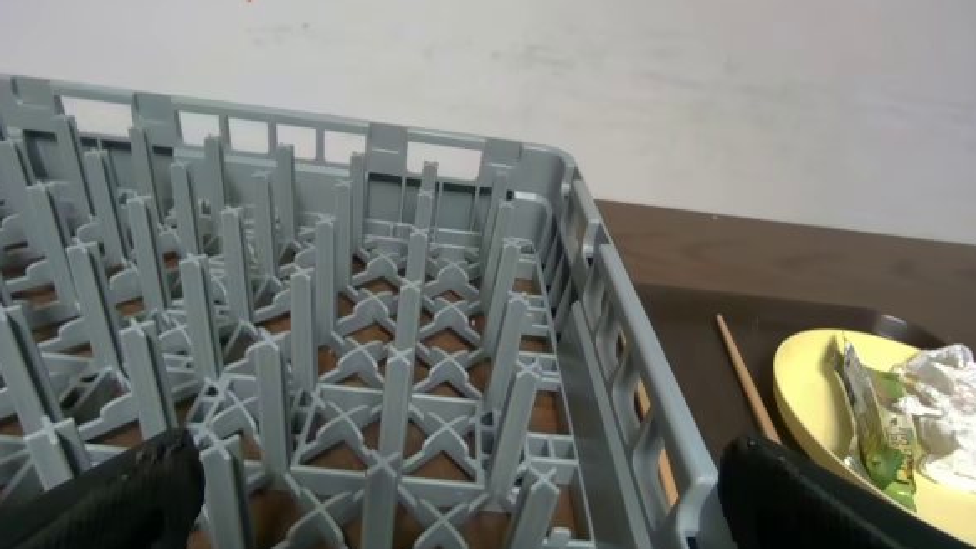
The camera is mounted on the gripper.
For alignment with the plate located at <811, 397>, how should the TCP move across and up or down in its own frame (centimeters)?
Right 23.8 centimeters, down 16.3 centimeters.
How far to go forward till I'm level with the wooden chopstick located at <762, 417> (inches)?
7.7 inches.
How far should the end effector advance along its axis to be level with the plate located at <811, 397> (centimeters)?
21.7 centimeters.
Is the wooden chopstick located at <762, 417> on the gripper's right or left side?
Right.
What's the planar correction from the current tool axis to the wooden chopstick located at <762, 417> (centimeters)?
Right 19.4 centimeters, down 16.2 centimeters.
